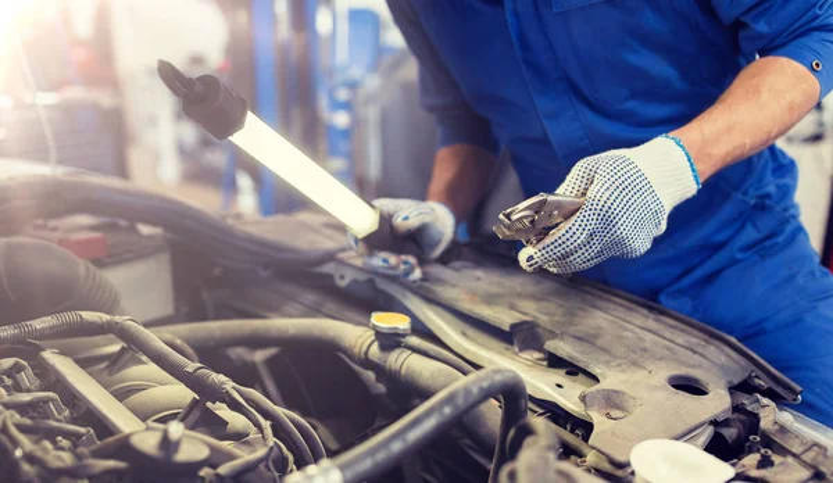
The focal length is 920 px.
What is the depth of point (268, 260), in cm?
117.3
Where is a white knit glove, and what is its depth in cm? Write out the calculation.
Pixel: (617, 206)
Edge pixels: (529, 271), (686, 151)
Size in the image = √((686 − 529)² + (271 − 151)²) = 198 px
Actual size ≈ 20.0 cm
Distance = focal length × actual size ÷ size in the image = 920 × 20.0 ÷ 198 = 92.9 cm
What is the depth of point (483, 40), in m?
1.191
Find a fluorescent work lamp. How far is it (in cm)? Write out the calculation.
Pixel: (281, 157)
Edge pixels: (158, 63), (417, 251)
Size in the image = √((417 − 158)² + (251 − 63)²) = 320 px
Actual size ≈ 32.3 cm
Distance = focal length × actual size ÷ size in the image = 920 × 32.3 ÷ 320 = 92.9 cm
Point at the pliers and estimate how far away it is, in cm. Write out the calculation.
Pixel: (536, 217)
Edge pixels: (494, 233), (583, 199)
Size in the image = √((583 − 494)² + (233 − 199)²) = 95 px
Actual size ≈ 9.3 cm
Distance = focal length × actual size ÷ size in the image = 920 × 9.3 ÷ 95 = 90.1 cm
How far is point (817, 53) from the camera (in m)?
1.042
